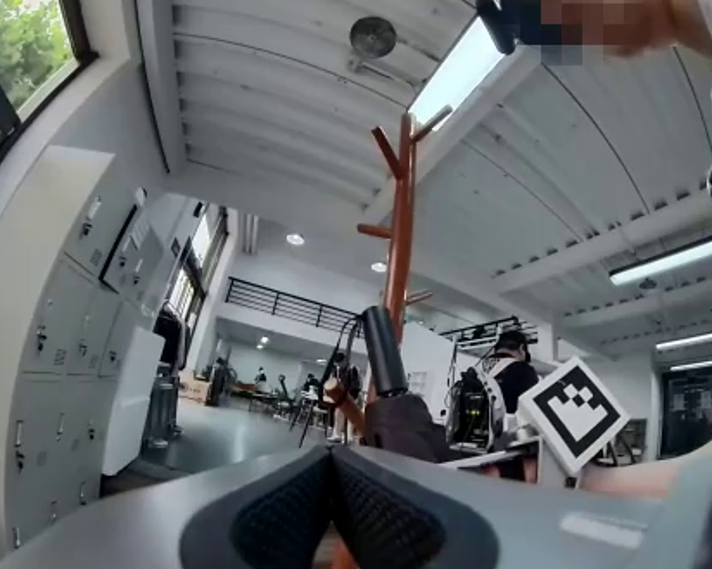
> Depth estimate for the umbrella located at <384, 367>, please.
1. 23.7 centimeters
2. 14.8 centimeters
1
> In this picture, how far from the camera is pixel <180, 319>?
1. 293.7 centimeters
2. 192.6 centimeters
1
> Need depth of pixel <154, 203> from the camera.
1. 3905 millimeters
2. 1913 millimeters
2
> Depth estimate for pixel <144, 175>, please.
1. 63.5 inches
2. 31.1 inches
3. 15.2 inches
1
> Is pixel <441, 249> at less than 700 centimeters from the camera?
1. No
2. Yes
2
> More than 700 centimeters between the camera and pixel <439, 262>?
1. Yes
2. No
2
